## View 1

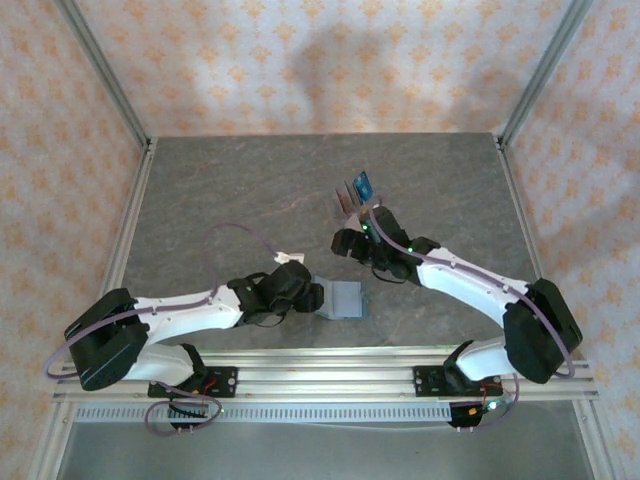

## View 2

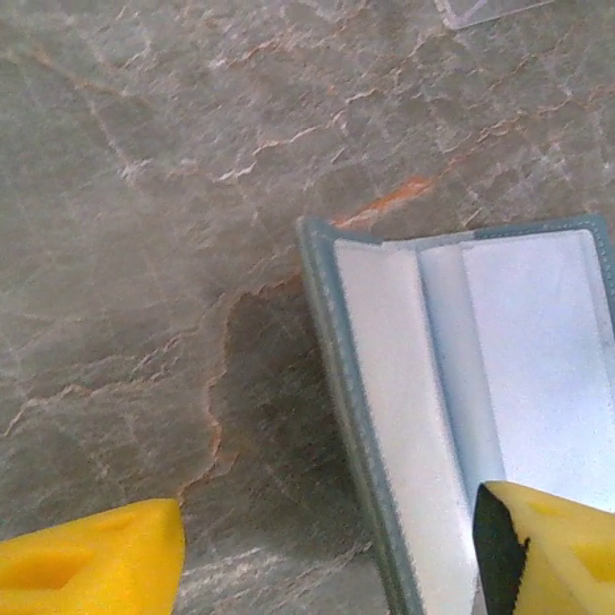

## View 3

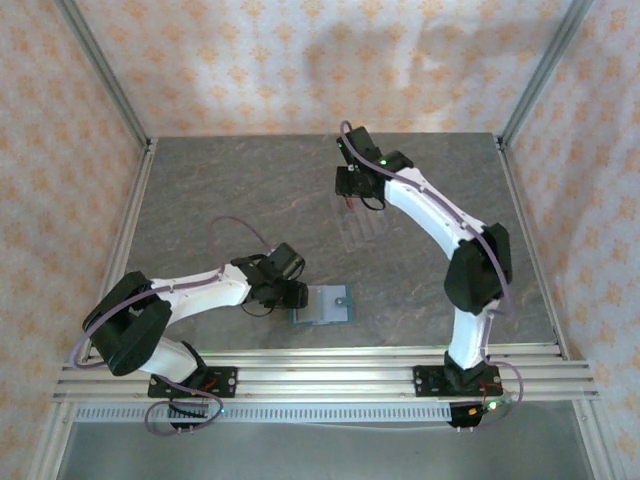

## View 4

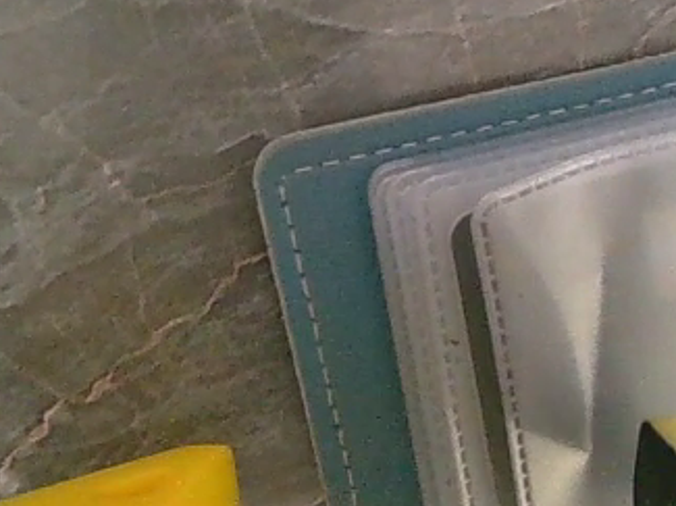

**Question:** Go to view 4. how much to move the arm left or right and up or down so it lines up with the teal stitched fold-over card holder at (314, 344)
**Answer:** 1.5 cm left and 0.8 cm up.

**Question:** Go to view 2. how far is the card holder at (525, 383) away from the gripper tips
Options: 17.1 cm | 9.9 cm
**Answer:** 9.9 cm

